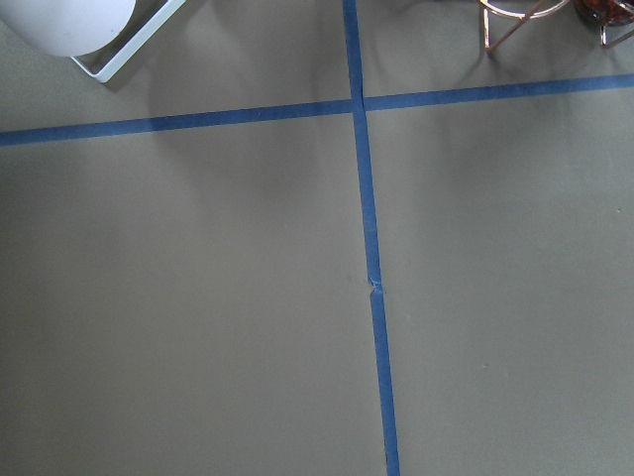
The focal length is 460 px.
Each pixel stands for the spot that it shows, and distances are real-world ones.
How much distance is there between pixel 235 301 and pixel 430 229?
15.5cm

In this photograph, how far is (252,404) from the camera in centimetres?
34.5

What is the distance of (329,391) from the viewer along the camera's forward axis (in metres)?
0.346

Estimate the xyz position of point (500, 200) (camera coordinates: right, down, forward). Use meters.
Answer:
(0.137, -0.030, 0.344)

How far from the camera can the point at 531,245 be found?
346 mm

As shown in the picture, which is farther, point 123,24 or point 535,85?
point 535,85

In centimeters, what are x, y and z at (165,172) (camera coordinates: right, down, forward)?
(-11.1, -5.0, 33.7)

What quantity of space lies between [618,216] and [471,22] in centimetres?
18.3

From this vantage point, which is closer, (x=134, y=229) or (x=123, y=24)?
(x=123, y=24)

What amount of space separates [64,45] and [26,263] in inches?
6.84

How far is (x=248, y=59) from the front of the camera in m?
0.335

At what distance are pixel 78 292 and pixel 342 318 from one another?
19.5 cm

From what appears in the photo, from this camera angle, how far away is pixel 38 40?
0.766 feet

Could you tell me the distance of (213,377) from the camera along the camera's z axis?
34.3 cm

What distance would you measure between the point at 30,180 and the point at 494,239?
0.344 metres

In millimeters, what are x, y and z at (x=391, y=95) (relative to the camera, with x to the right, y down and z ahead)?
(55, -107, 339)

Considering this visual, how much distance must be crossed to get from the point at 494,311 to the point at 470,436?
0.097 metres

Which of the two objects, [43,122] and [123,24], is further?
[43,122]

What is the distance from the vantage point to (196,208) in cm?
33.8

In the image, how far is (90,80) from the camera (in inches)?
13.09

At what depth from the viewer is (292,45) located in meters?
0.336
